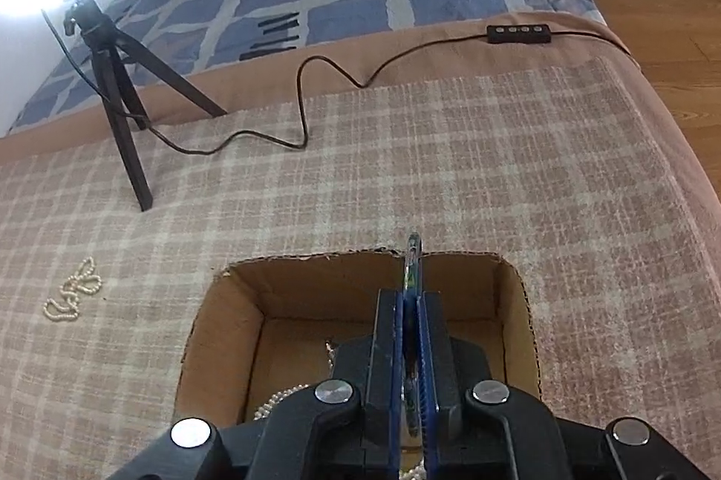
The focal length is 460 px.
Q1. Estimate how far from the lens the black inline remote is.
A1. 457mm

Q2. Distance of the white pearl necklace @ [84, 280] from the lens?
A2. 334mm

